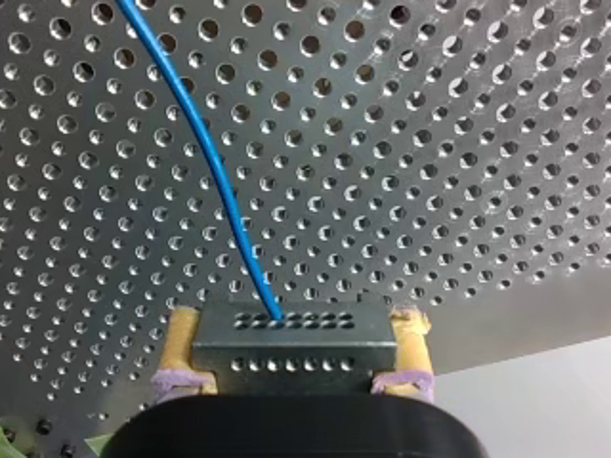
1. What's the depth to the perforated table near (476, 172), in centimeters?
30.1 centimeters
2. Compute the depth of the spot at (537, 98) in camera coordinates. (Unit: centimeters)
28.0 centimeters
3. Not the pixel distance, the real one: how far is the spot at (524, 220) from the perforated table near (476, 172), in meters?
0.043 meters
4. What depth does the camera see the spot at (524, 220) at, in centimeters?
31.9 centimeters
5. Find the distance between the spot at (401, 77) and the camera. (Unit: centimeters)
26.9 centimeters
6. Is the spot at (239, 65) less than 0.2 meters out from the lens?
nope
